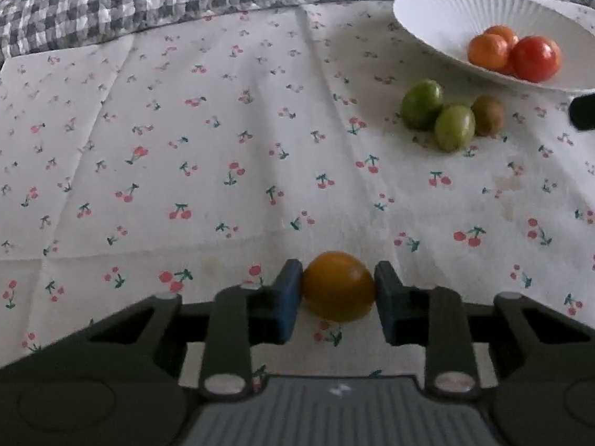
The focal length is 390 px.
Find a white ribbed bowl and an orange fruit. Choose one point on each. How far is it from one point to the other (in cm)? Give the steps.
White ribbed bowl: pixel (441, 15), depth ≈ 36.0 cm
Orange fruit: pixel (337, 287), depth ≈ 14.1 cm
Difference in the image plane ≈ 22.8 cm
Depth difference = 36.0 - 14.1 = 21.9 cm
Straight-line distance = √(difference in the image plane² + depth difference²) = √(22.8² + 21.9²) = 31.6 cm
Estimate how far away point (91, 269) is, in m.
0.179
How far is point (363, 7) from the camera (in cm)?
40.8
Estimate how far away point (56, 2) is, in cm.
35.2
